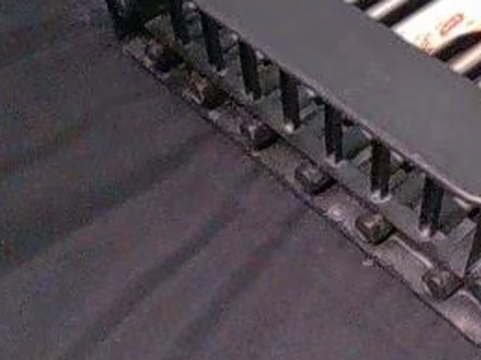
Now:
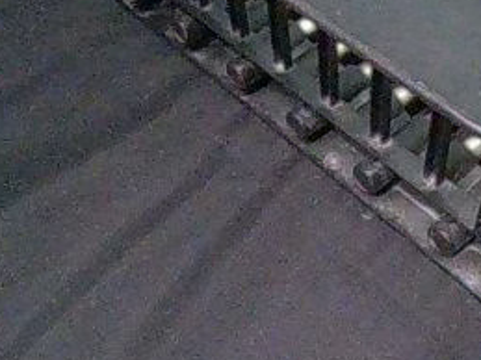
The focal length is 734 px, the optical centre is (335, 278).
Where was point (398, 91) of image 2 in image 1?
[394, 154]
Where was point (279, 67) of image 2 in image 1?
[288, 128]
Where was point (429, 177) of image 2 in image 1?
[423, 229]
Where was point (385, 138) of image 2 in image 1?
[384, 193]
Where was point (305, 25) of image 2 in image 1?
[310, 92]
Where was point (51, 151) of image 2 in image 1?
[78, 200]
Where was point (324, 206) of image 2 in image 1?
[328, 253]
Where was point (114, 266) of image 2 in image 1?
[137, 306]
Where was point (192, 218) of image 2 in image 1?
[208, 263]
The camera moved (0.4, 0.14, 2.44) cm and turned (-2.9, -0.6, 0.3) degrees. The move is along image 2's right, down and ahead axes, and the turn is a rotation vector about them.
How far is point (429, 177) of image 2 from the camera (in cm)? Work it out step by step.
In image 1: (423, 229)
Lens distortion: small
With the camera's turn undone = (423, 229) rotated by (2.9, 0.6, -0.3) degrees = (431, 191)
Parallax in y = 191 − 177 = 14 px
Pixels from centre = 191 − 278 = -87 px
Depth = (focal length × move down − pixels from centre × move ahead) / parallax = (734 × 0.14 − (-87) × 2.44) / 14 = (102.76 − (-212.28)) / 14 = 315.04 / 14 = 22.5 cm
